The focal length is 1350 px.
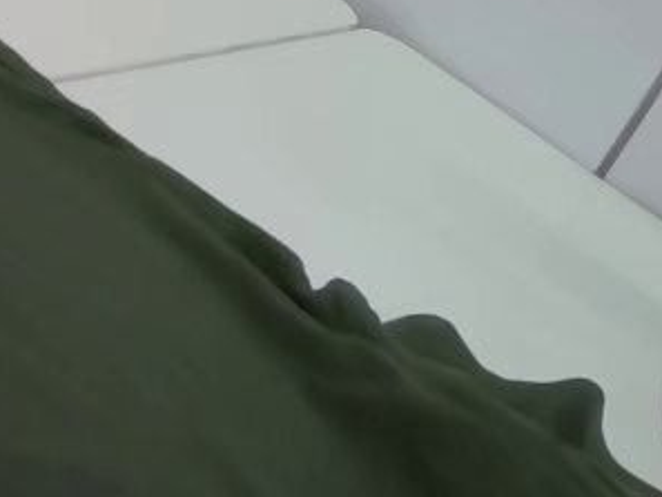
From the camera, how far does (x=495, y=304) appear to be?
25.32 inches

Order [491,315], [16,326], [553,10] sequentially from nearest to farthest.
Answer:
[16,326], [491,315], [553,10]

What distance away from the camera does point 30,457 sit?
1.353 ft

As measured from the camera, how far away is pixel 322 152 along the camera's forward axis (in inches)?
27.38

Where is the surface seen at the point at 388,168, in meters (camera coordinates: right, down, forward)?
(0.031, -0.043, 0.718)

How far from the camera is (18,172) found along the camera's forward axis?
537 millimetres

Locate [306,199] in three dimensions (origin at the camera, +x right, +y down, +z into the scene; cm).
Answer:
(-1.2, -2.3, 64.3)

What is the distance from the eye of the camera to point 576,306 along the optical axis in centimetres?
68.3

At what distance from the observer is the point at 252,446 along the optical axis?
462 mm

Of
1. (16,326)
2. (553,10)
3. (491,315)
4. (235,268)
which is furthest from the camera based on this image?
(553,10)

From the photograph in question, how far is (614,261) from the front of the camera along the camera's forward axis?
75.2 cm

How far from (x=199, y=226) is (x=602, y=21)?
14.67 inches

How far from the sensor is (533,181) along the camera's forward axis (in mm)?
794

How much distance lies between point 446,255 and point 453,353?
0.119 metres

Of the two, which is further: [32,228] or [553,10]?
[553,10]

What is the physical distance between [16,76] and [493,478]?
0.273 metres

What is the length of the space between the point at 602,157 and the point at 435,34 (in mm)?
136

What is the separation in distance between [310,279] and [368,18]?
35.8 centimetres

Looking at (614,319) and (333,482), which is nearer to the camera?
(333,482)

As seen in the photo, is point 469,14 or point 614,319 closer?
point 614,319

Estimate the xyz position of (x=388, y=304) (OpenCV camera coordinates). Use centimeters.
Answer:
(2.5, 2.5, 59.6)

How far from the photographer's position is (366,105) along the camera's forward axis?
0.773m

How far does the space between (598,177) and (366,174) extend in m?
0.216
